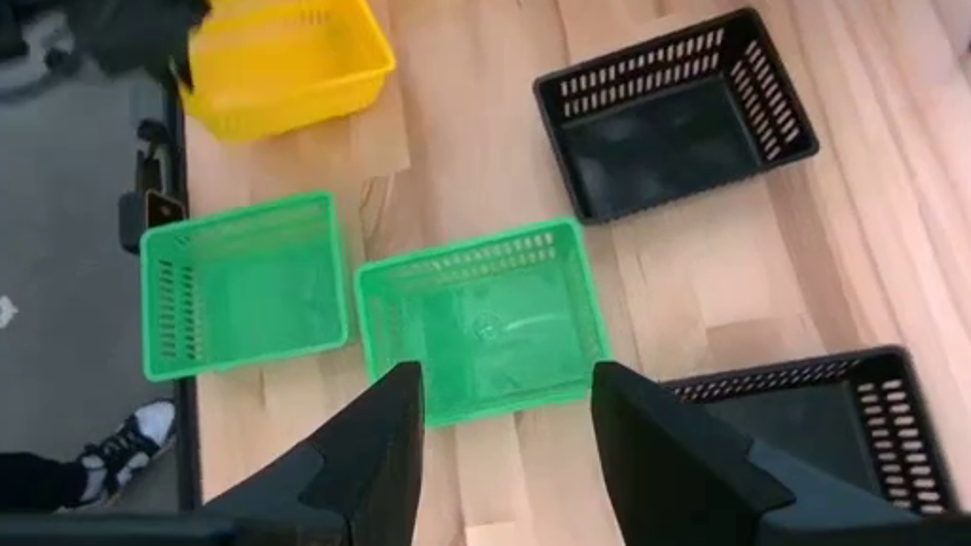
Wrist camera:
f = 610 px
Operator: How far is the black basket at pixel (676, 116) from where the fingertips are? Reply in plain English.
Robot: The straight-line distance between the gripper tips and the black basket at pixel (676, 116) is 0.401 meters.
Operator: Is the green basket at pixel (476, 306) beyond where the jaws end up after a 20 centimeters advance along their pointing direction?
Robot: Yes.
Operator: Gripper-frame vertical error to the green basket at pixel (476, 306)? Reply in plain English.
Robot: The up/down offset of the green basket at pixel (476, 306) from the tool axis, in the gripper's frame, is 0.120 meters down.
